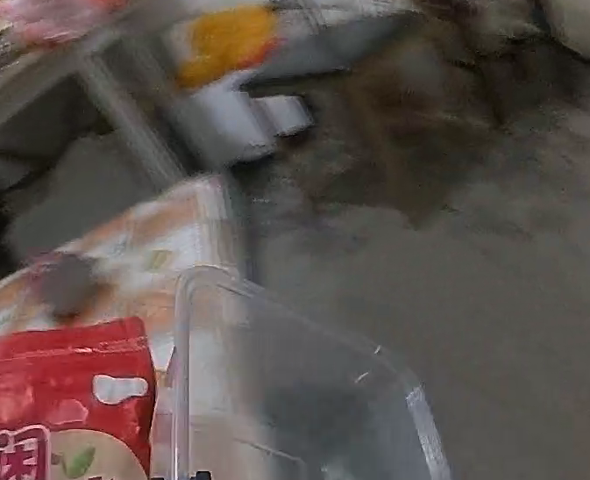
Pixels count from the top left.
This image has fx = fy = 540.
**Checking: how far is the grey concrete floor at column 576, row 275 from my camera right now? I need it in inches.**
About 35.9 inches

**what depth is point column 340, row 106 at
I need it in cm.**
About 159.7 centimeters

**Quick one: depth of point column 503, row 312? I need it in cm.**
About 93.0 centimeters

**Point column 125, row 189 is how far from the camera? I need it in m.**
About 1.687 meters

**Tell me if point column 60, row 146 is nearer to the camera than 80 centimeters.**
No

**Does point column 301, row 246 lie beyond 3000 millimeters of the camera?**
No

